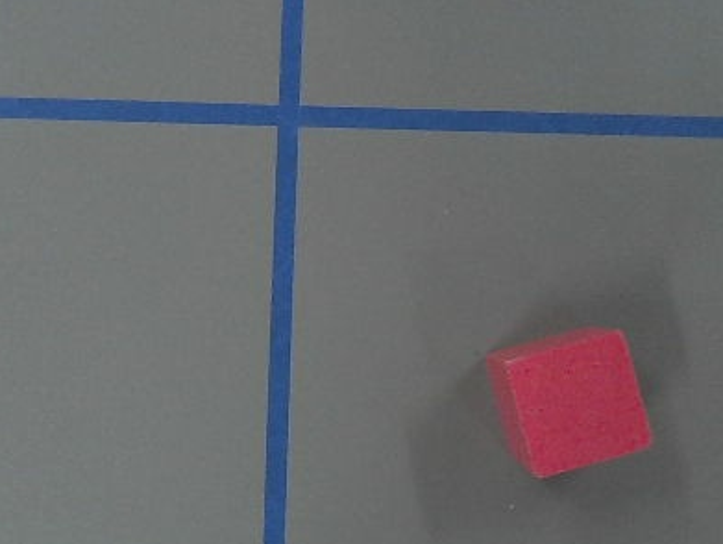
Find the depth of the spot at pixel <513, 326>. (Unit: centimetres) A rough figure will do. 40 cm
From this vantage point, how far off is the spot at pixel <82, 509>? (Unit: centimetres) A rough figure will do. 40 cm
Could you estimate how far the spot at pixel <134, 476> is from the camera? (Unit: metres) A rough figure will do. 0.40 m
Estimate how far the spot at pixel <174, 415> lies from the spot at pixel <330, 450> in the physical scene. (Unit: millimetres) 74 mm
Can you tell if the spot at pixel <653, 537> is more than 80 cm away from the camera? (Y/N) N
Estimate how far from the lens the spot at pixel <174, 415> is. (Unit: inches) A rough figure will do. 16 in
